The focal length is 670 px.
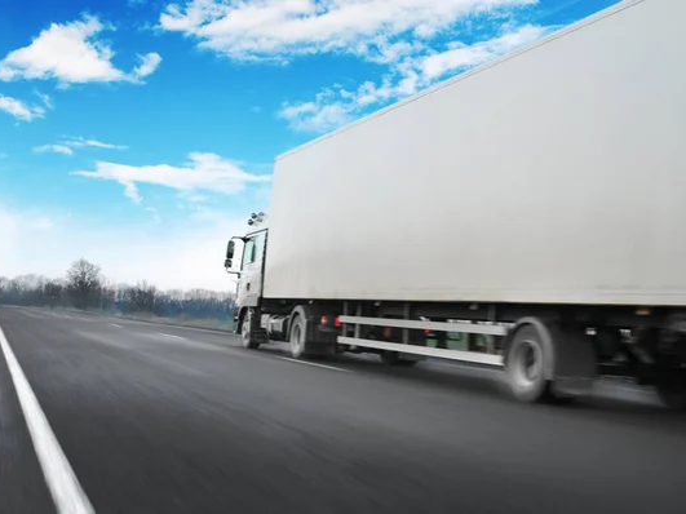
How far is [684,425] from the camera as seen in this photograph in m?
6.94

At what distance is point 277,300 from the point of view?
16.8m

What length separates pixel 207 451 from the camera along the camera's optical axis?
16.2 ft

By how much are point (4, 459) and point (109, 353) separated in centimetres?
945

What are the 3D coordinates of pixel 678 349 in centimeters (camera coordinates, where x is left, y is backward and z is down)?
(-371, -732, 102)

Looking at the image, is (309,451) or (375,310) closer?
(309,451)

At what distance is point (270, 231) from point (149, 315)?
44.7 metres

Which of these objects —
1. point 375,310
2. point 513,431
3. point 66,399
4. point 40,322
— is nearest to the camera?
point 513,431

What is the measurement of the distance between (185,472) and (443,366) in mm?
10582

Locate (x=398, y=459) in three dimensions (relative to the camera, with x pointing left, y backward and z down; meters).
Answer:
(-0.40, -4.83, 1.47)

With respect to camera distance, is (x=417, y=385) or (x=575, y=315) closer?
(x=575, y=315)

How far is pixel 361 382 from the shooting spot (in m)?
9.93

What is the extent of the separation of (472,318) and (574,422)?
10.3 ft

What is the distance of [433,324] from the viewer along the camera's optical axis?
33.4ft

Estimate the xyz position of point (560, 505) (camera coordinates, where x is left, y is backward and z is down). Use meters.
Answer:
(-1.23, -3.75, 1.41)

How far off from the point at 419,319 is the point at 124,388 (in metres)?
5.03

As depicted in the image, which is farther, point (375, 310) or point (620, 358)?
point (375, 310)

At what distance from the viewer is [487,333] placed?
29.0ft

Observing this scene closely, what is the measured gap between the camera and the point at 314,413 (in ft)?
22.2

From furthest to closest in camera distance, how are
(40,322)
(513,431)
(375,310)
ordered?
1. (40,322)
2. (375,310)
3. (513,431)

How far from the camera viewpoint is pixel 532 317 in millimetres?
8182

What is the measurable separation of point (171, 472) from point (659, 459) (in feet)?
12.0

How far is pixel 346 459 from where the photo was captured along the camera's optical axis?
478cm
